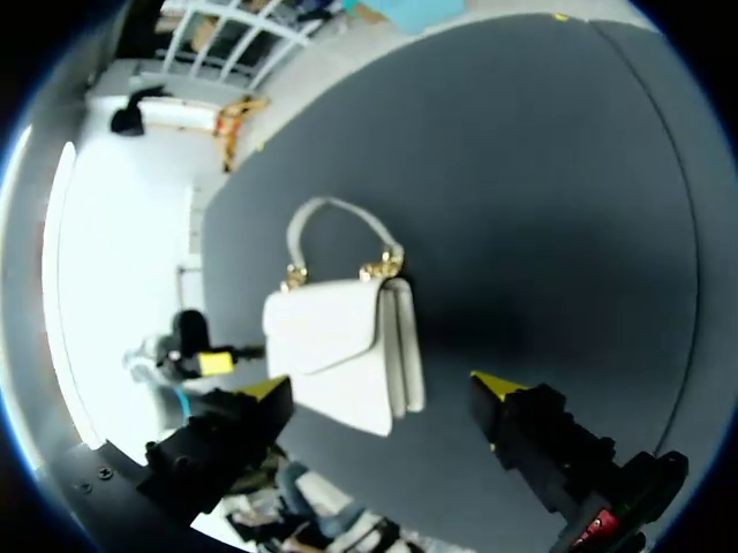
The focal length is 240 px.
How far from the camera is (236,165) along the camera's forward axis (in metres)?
2.350

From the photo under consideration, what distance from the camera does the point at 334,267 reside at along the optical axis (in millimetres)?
287

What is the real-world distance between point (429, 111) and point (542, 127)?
112 millimetres

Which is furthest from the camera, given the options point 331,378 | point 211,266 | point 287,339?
point 211,266

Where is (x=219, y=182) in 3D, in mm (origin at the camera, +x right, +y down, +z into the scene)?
(-1816, -1175, 2161)

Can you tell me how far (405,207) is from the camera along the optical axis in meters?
0.223

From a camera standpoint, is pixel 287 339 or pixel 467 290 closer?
pixel 467 290

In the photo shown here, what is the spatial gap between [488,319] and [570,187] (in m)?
0.127

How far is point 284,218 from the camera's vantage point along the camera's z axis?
35.4 centimetres

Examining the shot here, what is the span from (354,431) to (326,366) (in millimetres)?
143

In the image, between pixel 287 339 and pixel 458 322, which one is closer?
pixel 458 322

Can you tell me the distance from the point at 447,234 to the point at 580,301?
123mm

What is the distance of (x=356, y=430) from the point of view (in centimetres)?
28.6

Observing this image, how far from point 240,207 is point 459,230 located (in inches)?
19.68

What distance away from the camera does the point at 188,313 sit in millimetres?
307

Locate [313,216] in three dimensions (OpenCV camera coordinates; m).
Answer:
(-0.089, -0.093, 0.308)

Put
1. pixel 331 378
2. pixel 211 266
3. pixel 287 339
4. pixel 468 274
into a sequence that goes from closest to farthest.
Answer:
pixel 468 274
pixel 331 378
pixel 287 339
pixel 211 266

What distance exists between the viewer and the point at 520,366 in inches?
6.53

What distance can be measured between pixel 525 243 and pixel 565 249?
0.033m

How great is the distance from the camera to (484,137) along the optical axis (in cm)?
16.9

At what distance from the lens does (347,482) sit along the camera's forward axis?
1.032ft

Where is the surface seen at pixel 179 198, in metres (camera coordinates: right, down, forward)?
(-2.069, -0.903, 1.773)

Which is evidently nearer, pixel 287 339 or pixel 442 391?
pixel 442 391
